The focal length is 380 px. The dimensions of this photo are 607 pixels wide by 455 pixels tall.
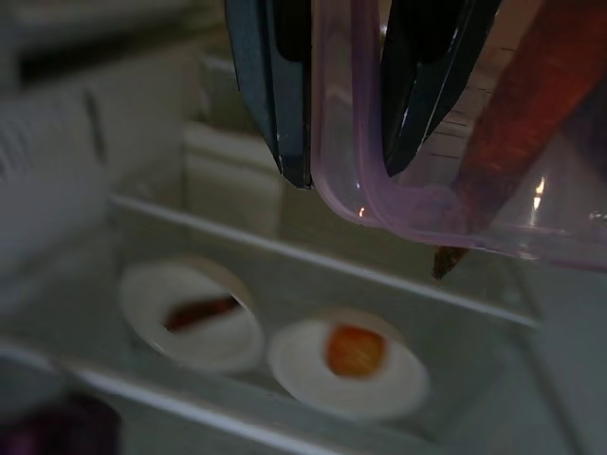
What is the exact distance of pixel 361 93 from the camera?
79mm

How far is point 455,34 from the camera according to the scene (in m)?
0.06

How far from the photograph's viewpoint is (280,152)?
0.273ft

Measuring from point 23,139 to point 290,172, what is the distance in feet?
0.83

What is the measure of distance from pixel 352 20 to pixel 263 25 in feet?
0.07

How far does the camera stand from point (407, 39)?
0.07 m

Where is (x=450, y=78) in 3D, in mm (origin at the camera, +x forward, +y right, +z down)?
(69, 28, -30)

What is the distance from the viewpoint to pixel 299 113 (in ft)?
0.24

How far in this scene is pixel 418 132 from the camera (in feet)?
0.26

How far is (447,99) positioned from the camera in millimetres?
73

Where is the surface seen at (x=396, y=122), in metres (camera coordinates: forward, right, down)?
(0.077, 0.020, -0.024)

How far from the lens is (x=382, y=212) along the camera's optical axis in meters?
0.10

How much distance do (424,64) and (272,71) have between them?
28 mm

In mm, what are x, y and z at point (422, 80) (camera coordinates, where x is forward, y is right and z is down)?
(68, 23, -30)

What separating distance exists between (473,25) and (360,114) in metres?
0.03

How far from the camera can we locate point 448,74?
68 mm
